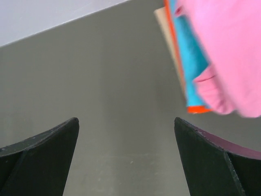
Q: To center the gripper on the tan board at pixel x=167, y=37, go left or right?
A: Right.
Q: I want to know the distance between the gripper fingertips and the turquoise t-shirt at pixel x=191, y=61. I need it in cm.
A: Close to 16.8 cm.
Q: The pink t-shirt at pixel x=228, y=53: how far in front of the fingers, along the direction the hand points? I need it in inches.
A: 3.3 in along the approach axis.
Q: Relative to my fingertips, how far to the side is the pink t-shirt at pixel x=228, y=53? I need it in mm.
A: 122 mm to the right.
